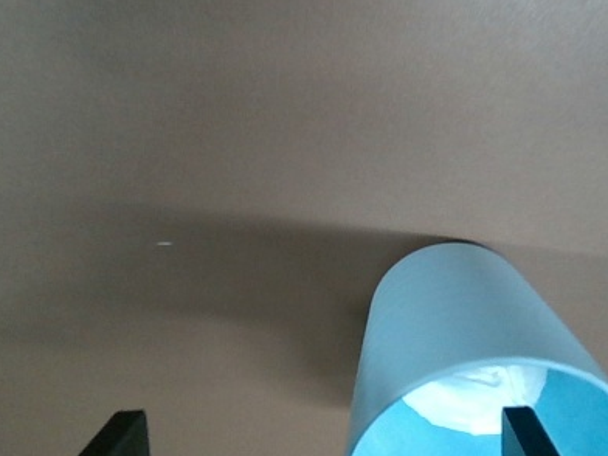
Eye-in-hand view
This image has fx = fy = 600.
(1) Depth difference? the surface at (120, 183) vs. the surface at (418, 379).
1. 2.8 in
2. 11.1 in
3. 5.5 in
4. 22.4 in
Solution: 1
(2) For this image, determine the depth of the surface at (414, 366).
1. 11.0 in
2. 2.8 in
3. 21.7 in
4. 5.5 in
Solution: 4
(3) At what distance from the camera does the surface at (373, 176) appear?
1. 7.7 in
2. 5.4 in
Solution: 1
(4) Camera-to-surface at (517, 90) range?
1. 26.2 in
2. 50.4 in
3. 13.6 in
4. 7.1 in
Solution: 4
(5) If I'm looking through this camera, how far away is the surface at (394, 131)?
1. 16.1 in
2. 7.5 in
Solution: 2
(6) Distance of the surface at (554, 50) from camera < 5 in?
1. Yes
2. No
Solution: 2
